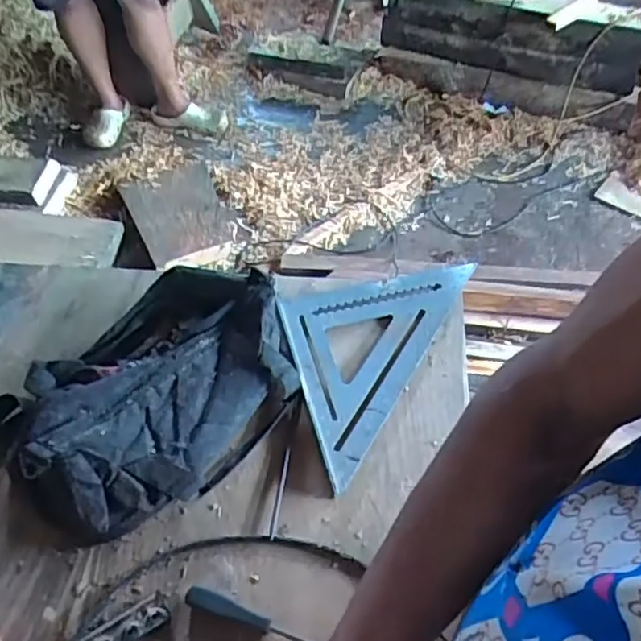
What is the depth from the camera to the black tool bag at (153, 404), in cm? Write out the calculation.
Opposite edges: (11, 474), (274, 292)
Actual span across the line of sight ≈ 38.5 cm
Span in the image = √((274 - 11)² + (474 - 292)²) = 320 px
Focal length ≈ 630 px
Depth = focal length · actual span / span in the image = 630 · 38.5 / 320 = 75.8 cm
